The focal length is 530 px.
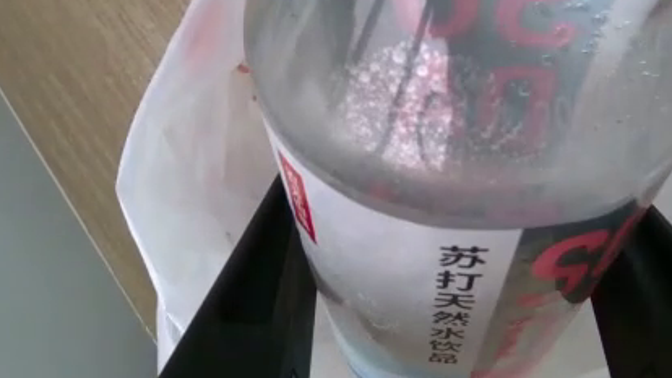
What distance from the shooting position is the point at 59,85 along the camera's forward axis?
0.30 metres

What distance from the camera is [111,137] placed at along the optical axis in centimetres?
28.2

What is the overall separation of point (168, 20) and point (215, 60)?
0.441 feet

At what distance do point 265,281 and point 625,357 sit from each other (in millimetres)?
63

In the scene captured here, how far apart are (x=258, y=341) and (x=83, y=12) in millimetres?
299

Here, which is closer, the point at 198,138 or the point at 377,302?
the point at 377,302

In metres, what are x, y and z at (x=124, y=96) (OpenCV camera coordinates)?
(-0.109, -0.048, 0.292)

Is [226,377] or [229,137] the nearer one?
[226,377]

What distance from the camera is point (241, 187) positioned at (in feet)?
0.68

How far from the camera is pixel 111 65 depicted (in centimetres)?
30.2

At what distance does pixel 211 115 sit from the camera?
199 millimetres

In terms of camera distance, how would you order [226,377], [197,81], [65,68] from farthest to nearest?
[65,68], [197,81], [226,377]

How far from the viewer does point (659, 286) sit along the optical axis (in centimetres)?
7.9

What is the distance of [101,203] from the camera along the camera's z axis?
0.27m

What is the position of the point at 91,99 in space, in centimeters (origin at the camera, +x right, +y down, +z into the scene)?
(-12.5, -4.6, 29.3)

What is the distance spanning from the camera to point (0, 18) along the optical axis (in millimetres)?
324

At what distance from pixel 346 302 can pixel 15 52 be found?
0.30m

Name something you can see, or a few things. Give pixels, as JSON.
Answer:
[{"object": "clear plastic bottle", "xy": [481, 109]}]
